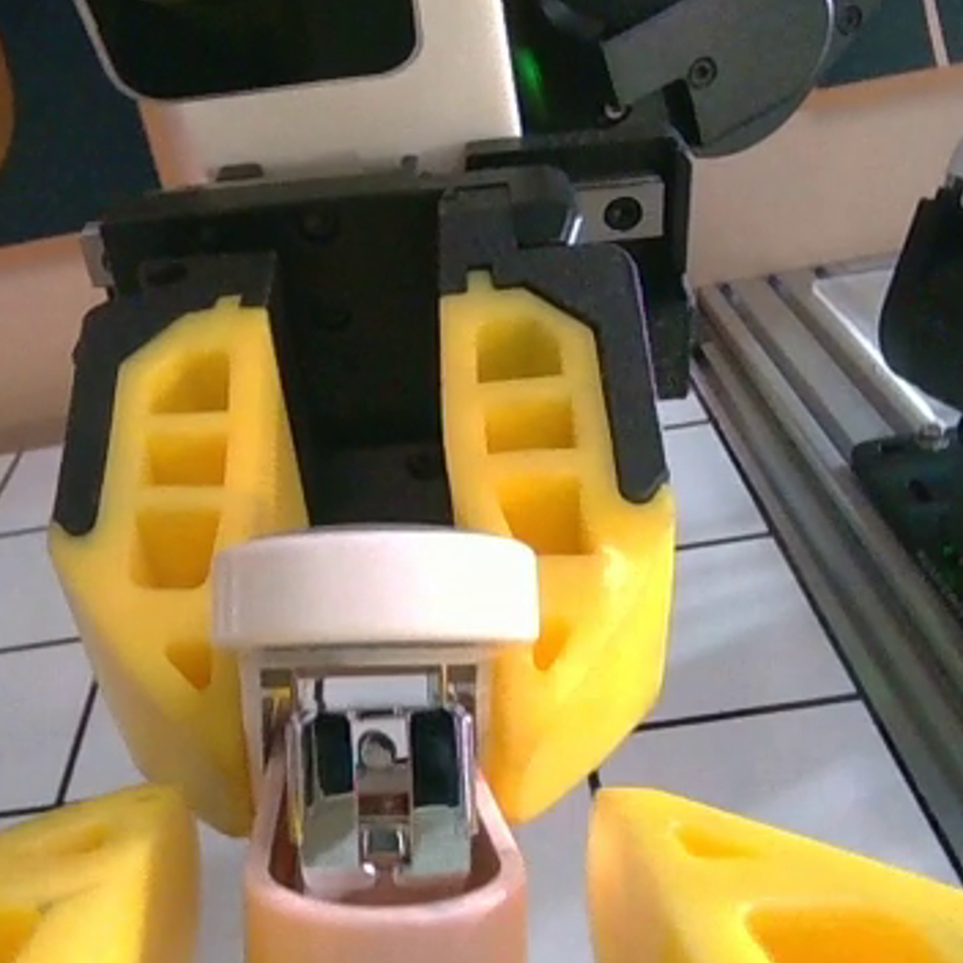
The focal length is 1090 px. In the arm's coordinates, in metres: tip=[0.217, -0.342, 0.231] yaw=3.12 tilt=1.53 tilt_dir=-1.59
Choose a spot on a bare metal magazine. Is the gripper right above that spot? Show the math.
Bare metal magazine: at (381, 792)
Where the gripper would land: (391, 840)
Error right in the picture ~ 0.001 m
Error up in the picture ~ -0.005 m, ignoring height (the point only appears above the landing spot because of the viewpoint)
Picture right, in the arm's axes = (cos(yaw), sin(yaw)) = (cos(3.12), sin(3.12)) = (-1.000, 0.022)
Picture up, in the arm's axes = (-sin(yaw), cos(yaw)) = (-0.022, -1.000)
Move = error right * picture right + error up * picture up = 0.001 * (-1.000, 0.022) + (-0.005) * (-0.022, -1.000) = (-0.001, 0.005) m
New position = tip + move = (0.217, -0.342) + (-0.001, 0.005) = (0.216, -0.337) m
Distance to move = sqrt((-0.001)**2 + 0.005**2) = 0.005 m
Lined up (within 0.02 m)? 0.005 < 0.02, so yes
